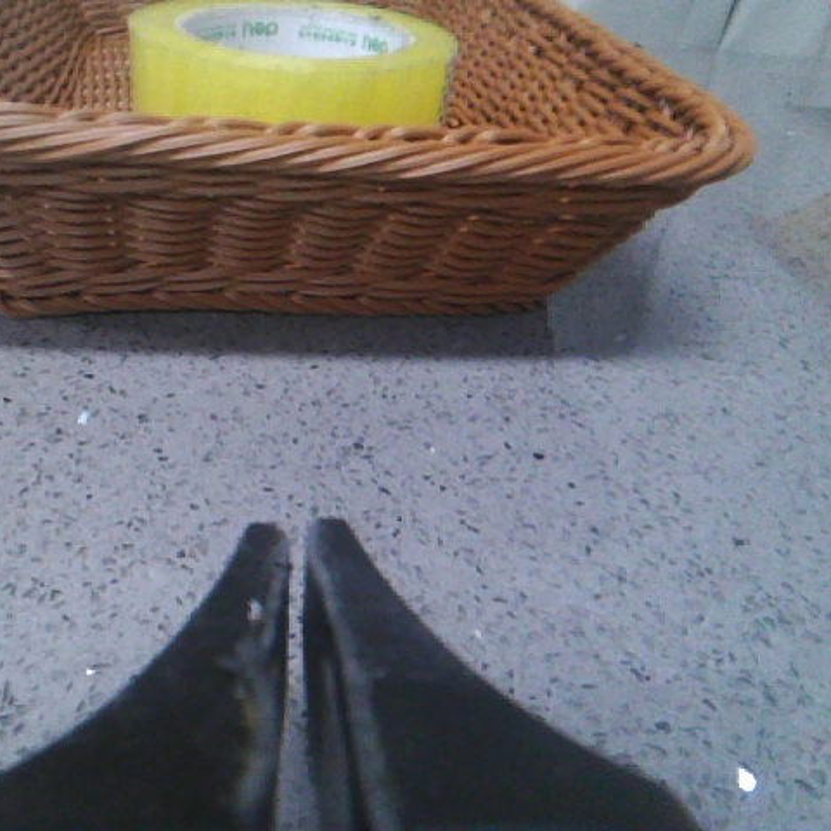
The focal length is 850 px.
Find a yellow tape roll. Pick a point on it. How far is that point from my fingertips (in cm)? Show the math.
Where the fingertips would meet: pixel (292, 623), depth ≈ 11.6 cm
Yellow tape roll: pixel (289, 63), depth ≈ 25.1 cm
Ahead = object depth − fingertip depth = 25.1 − 11.6 = 13.5 cm
Right of the fingertips ≈ -0.1 cm
Down from the fingertips ≈ -12.6 cm
Straight-line distance = √(ahead² + right² + down²) = √(13.5² + (-0.1)² + (-12.6)²) = 18.5 cm
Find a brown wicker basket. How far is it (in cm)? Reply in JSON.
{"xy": [262, 198], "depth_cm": 20.8}
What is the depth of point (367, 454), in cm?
21.0
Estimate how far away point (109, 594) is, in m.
0.169
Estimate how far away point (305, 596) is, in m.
0.103
